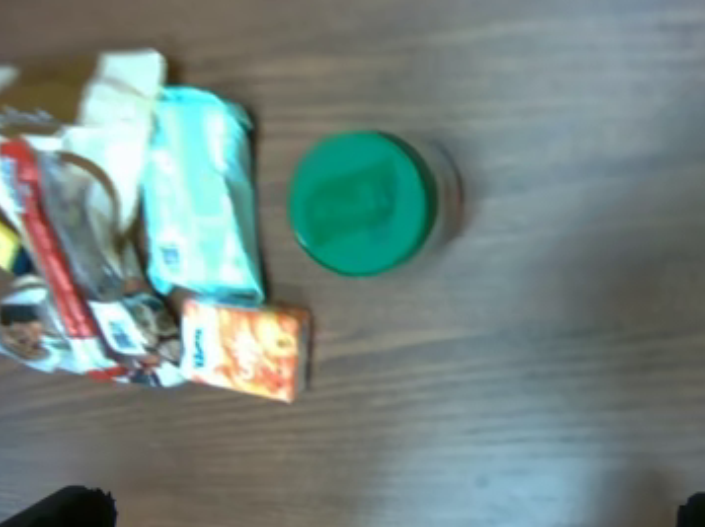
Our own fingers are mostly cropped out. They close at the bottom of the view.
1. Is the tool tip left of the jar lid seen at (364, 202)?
no
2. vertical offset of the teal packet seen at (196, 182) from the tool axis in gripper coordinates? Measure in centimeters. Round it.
3 cm down
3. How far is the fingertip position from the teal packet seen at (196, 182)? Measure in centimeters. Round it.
32 cm
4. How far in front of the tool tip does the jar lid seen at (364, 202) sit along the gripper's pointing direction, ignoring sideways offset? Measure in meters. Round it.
0.20 m
